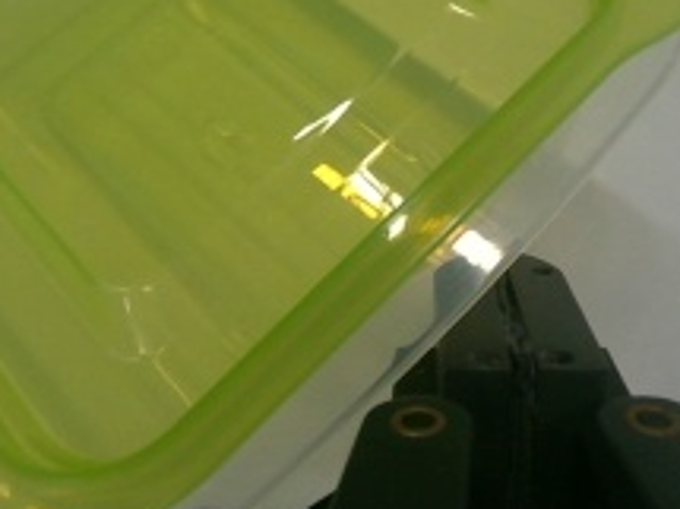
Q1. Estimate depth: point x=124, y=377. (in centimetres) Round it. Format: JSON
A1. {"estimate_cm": 13}

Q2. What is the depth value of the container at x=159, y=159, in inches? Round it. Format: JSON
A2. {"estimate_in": 6}

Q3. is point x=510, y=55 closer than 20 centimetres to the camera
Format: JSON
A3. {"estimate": true}

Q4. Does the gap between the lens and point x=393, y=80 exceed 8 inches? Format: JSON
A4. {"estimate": false}

